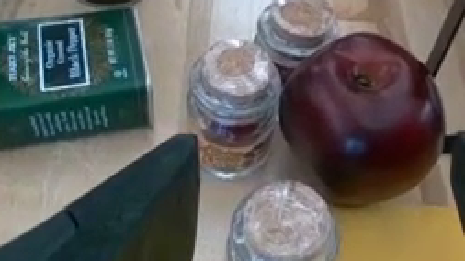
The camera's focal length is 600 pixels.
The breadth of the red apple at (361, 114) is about 6.2 centimetres.
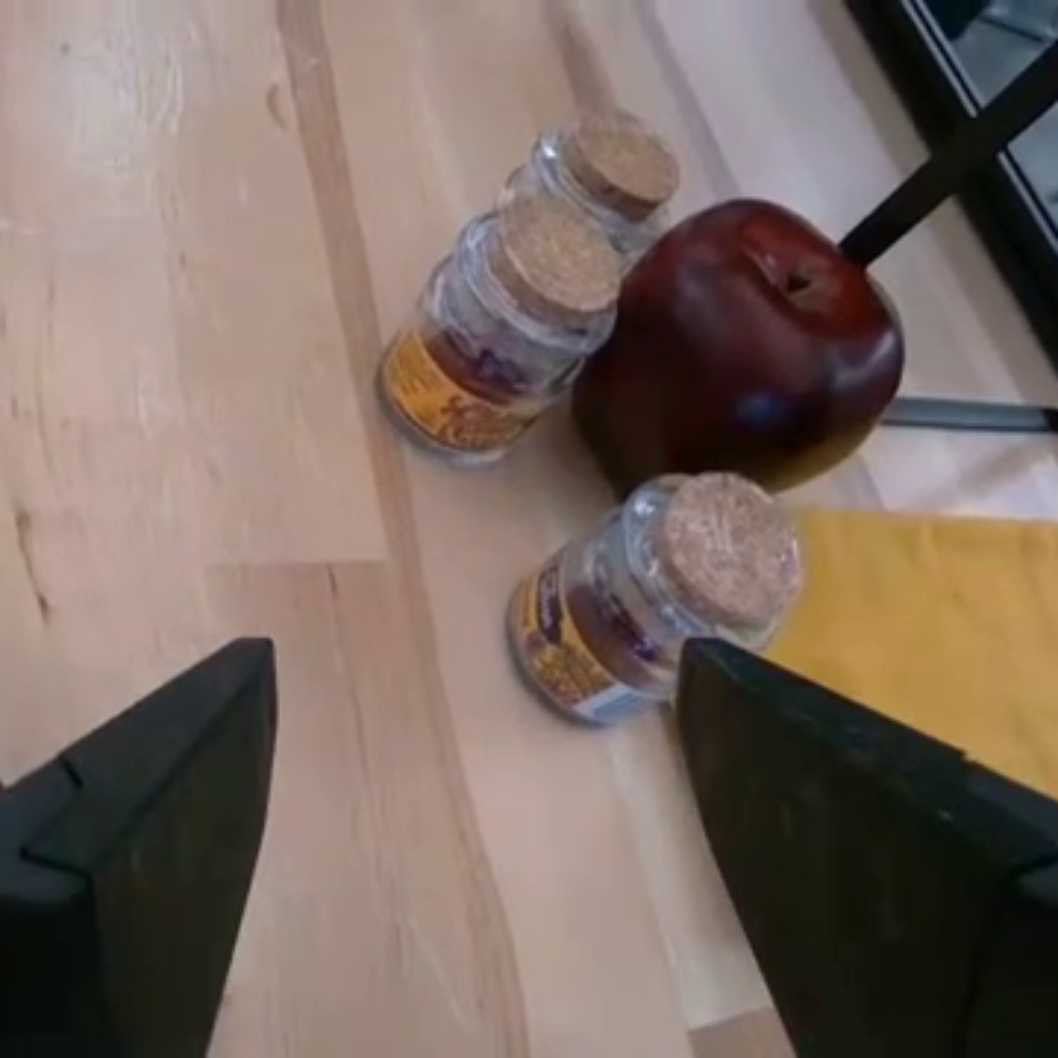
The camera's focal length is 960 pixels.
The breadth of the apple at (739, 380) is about 7.5 centimetres.
